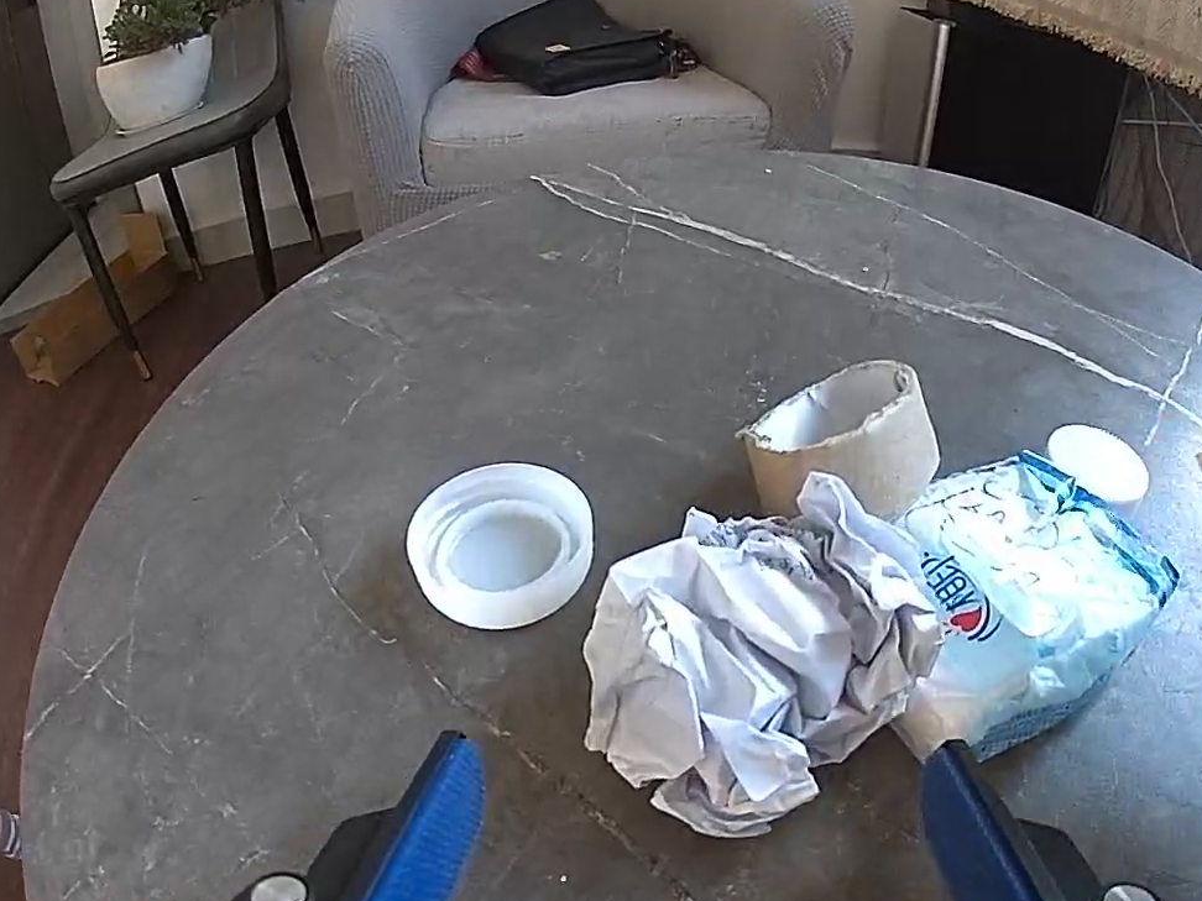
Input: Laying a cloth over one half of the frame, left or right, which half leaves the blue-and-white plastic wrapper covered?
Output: Right
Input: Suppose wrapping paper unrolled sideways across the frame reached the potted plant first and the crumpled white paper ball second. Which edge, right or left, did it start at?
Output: Left
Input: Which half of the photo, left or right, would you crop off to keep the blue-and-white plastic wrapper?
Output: Left
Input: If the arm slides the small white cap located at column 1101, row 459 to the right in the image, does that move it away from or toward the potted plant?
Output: Away from
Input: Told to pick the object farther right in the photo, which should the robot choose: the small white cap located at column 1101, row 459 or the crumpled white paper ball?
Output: The small white cap
